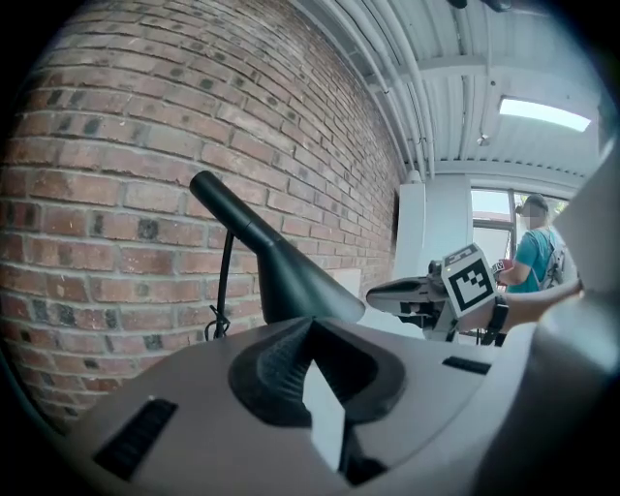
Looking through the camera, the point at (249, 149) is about 30.3 cm away.
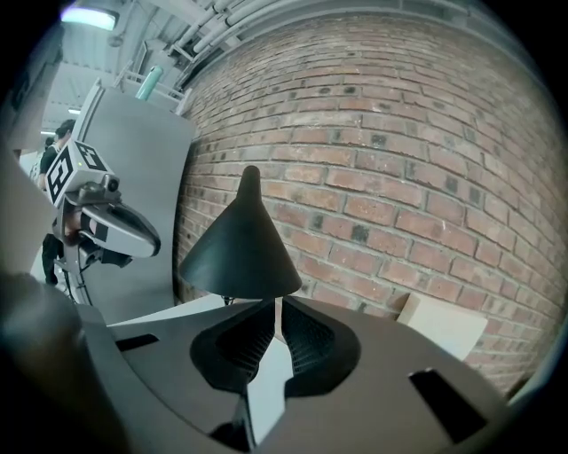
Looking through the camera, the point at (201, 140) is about 59.0 cm away.
